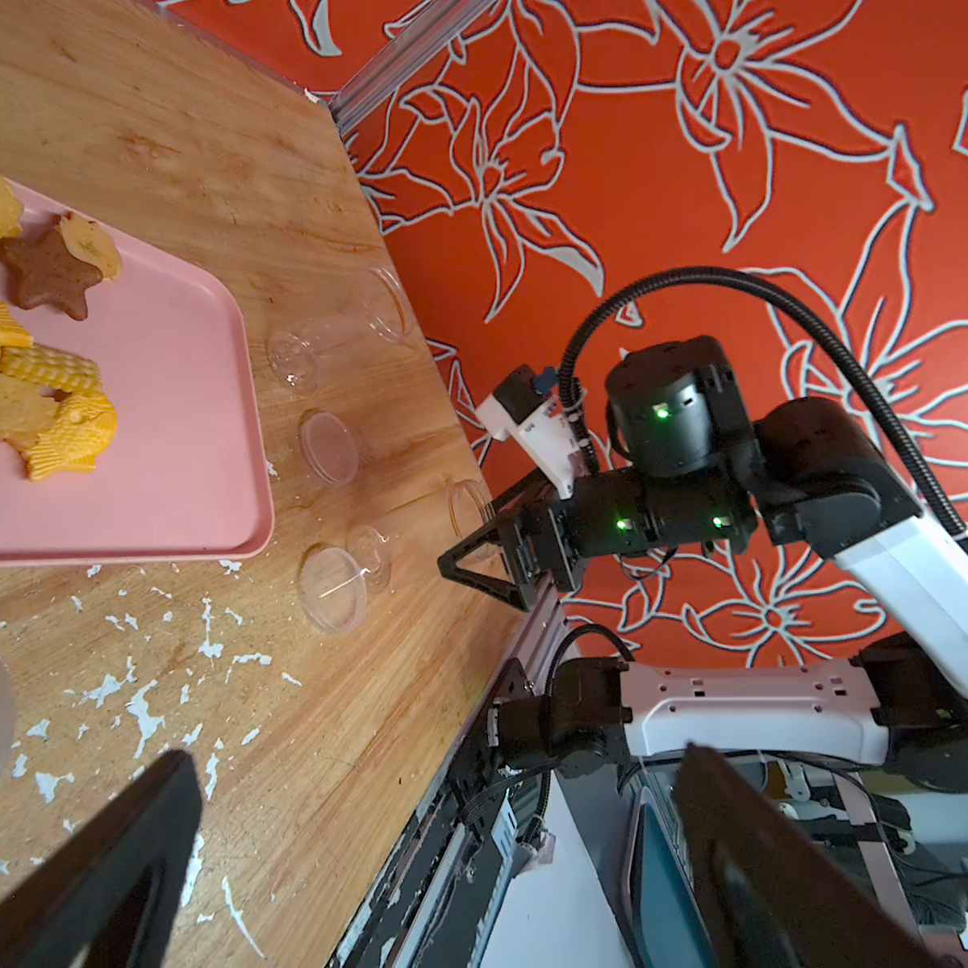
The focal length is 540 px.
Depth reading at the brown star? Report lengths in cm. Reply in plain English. The camera's distance to the brown star comes out to 31.9 centimetres.
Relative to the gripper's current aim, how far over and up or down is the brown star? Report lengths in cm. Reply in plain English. The in-plane displacement between the gripper axis and the brown star amounts to 22.3 centimetres left and 3.7 centimetres up.
